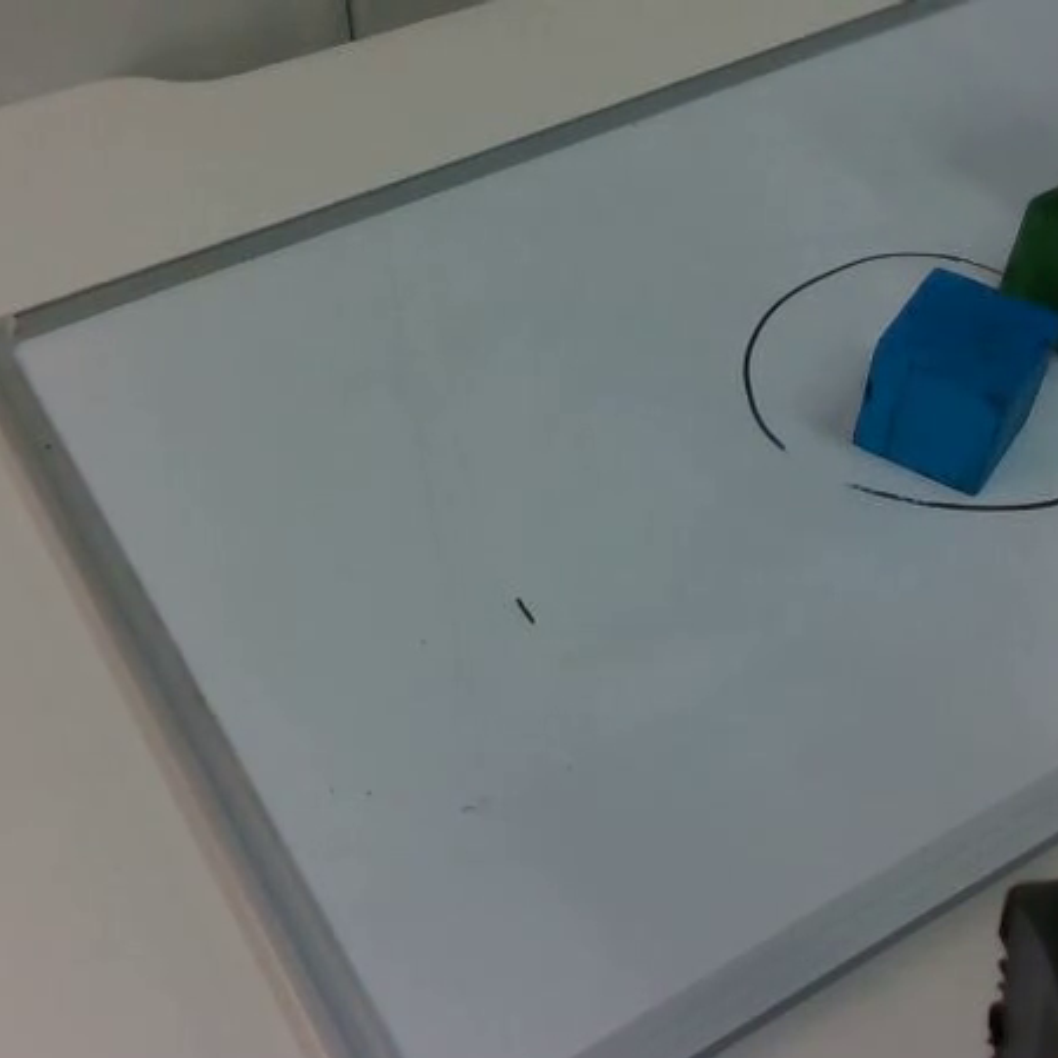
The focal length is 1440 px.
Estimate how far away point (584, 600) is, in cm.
48.8
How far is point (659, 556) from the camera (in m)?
0.500
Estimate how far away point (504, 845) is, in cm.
42.9
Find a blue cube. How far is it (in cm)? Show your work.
Pixel: (962, 358)
Edge pixels: (914, 472), (991, 287)
Size in pixels = √((991 - 914)² + (472 - 287)²) = 200 px
Actual size ≈ 6.8 cm
Depth = focal length · actual size / size in pixels = 1440 · 6.8 / 200 = 49.0 cm
